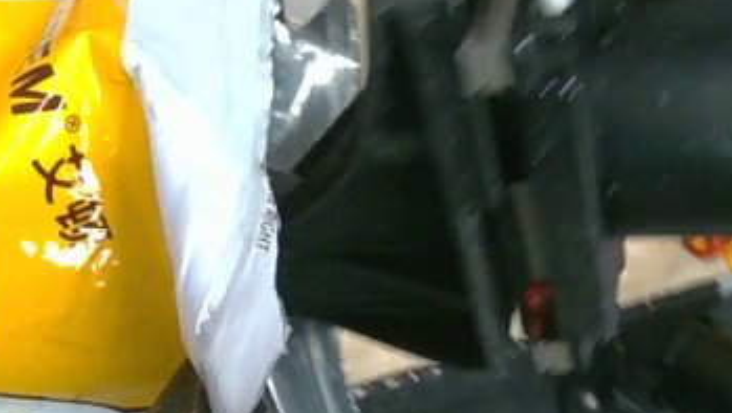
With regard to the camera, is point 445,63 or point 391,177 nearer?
point 445,63

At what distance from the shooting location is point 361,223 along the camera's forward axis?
0.652 ft

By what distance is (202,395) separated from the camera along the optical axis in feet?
0.396

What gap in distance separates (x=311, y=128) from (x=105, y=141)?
87 mm

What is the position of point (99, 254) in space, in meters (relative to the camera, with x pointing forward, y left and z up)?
(0.144, 0.044, -0.008)

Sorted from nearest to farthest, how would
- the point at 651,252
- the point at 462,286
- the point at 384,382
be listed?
the point at 462,286 < the point at 384,382 < the point at 651,252

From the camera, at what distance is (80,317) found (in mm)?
146

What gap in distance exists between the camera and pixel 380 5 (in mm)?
149

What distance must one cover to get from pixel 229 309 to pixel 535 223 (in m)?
0.067

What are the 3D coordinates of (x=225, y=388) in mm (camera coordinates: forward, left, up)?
(120, 19, -25)

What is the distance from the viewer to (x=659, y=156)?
6.38 inches

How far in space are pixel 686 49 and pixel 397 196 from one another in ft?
0.201

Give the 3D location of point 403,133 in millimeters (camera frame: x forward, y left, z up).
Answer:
(171, -7, 14)

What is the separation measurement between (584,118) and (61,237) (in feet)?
0.286

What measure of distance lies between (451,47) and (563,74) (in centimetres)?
1.8

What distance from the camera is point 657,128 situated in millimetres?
161

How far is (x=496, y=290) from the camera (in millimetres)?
186

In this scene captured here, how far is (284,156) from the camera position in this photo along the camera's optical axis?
22.3 centimetres

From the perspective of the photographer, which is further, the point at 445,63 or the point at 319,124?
the point at 319,124

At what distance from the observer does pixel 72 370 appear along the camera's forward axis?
5.87 inches

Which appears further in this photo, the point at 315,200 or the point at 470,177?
the point at 315,200

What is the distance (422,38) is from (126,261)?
6.0 cm

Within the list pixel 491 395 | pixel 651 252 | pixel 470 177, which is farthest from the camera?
pixel 651 252
